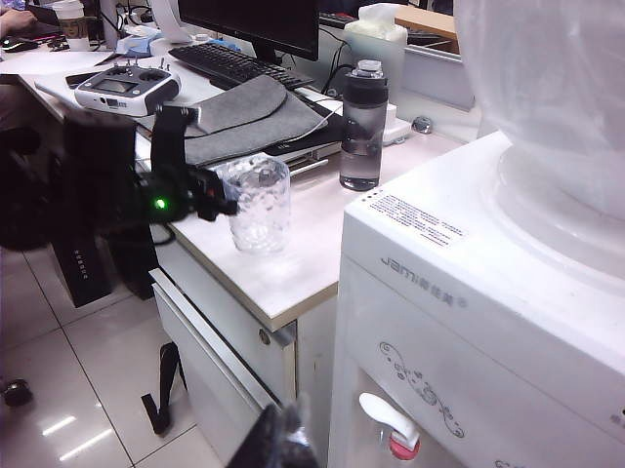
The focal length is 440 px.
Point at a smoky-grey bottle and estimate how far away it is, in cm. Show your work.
Pixel: (365, 97)
Edges: (358, 190), (368, 61)
Size in the image = √((368 − 358)² + (190 − 61)²) = 129 px
Actual size ≈ 20.7 cm
Distance from the camera = focal length × actual size ÷ size in the image = 440 × 20.7 ÷ 129 = 70.6 cm
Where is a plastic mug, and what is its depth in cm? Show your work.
Pixel: (70, 23)
Edges: (63, 30), (86, 20)
Size in the image = √((86 − 63)² + (30 − 20)²) = 25 px
Actual size ≈ 8.0 cm
Distance from the camera = focal length × actual size ÷ size in the image = 440 × 8.0 ÷ 25 = 140.8 cm
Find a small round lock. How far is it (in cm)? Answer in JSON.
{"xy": [266, 340], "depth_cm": 59.7}
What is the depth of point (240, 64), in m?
1.096
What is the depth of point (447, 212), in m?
0.321
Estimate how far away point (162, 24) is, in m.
1.345
